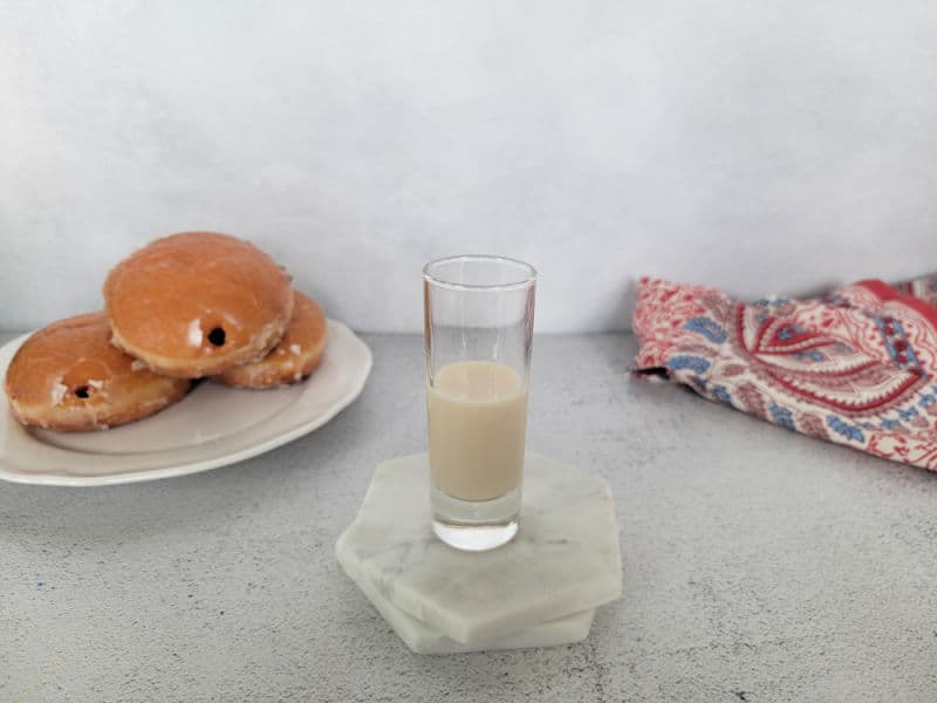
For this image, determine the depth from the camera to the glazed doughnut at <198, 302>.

approx. 42.6 centimeters

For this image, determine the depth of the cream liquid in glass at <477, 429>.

approx. 32.3 centimeters

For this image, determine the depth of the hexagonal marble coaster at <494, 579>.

approx. 31.5 centimeters

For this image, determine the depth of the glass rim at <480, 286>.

approx. 31.4 centimeters

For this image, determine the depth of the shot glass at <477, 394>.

approx. 32.4 centimeters

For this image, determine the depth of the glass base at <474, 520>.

approx. 33.0 centimeters

